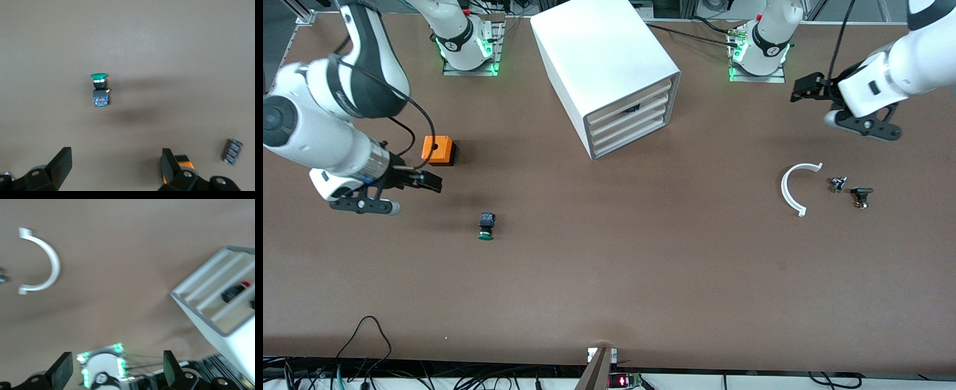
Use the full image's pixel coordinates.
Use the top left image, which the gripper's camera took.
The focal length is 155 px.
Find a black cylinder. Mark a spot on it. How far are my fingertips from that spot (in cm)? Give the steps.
Where the fingertips would meet: at (118, 152), depth: about 16.4 cm
Black cylinder: at (232, 152), depth: about 39.0 cm
Forward = object depth - fingertip depth = 39.0 - 16.4 = 22.6 cm
Right of the fingertips: about 27.7 cm
Down from the fingertips: about 8.4 cm
Total distance = sqrt(forward^2 + right^2 + down^2) = sqrt(22.6^2 + 27.7^2 + 8.4^2) = 36.7 cm
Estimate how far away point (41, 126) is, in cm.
42.0
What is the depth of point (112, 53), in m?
0.37
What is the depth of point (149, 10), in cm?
34.7
